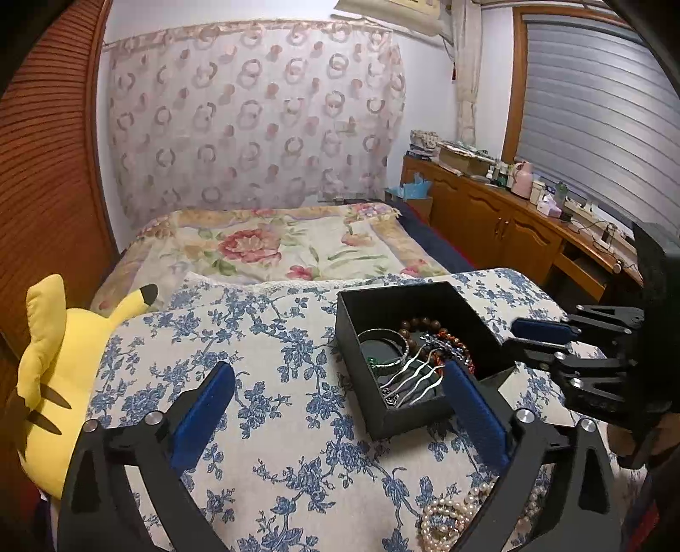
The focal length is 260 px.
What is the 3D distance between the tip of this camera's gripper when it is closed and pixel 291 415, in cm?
10.6

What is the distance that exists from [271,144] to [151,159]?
93.0cm

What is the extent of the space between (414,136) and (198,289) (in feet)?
7.01

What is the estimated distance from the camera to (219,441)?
0.17m

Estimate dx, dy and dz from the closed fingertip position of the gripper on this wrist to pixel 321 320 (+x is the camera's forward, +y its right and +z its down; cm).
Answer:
(16.5, -2.0, 0.1)

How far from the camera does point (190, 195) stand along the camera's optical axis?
164.9 cm

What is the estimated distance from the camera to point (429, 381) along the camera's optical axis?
9.00 inches

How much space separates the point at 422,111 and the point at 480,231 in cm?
125.3

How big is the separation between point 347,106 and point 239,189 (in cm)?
104.7

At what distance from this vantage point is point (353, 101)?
162.2 centimetres

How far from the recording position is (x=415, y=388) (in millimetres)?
223

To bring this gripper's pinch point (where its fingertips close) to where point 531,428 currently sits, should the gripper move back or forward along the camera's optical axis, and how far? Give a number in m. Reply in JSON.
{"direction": "back", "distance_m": 0.075}

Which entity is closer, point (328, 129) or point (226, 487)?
point (226, 487)

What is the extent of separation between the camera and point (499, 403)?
0.240 ft

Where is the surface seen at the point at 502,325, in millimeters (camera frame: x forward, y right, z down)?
(308, 224, 51)

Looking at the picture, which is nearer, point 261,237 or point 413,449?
point 413,449

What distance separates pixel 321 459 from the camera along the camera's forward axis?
169mm

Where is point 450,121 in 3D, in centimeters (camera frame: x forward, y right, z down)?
(179.4, 97.3, -147.1)

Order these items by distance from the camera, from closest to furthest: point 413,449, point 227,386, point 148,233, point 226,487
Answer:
1. point 227,386
2. point 226,487
3. point 413,449
4. point 148,233

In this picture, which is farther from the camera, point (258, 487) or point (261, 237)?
point (261, 237)

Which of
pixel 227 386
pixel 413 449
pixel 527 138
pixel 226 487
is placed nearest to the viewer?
pixel 227 386

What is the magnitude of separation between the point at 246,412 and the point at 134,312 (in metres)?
0.43

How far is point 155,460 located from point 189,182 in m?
2.05

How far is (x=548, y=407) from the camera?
19.8cm

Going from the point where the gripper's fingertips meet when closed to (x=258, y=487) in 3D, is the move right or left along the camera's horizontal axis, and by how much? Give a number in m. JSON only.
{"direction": "left", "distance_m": 0.059}

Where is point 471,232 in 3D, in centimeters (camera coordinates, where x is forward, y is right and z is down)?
(154.6, 86.8, -37.3)

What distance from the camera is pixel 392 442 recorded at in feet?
0.60
